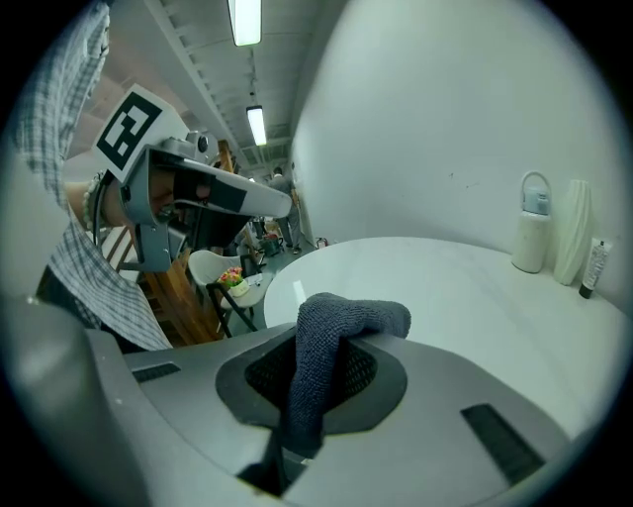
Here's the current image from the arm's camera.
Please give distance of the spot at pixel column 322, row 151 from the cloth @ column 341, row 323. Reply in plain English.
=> Somewhere around 163 cm.
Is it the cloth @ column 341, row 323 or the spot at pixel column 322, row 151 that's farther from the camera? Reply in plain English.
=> The spot at pixel column 322, row 151.
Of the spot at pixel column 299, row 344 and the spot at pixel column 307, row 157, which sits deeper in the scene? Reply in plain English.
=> The more distant is the spot at pixel column 307, row 157.
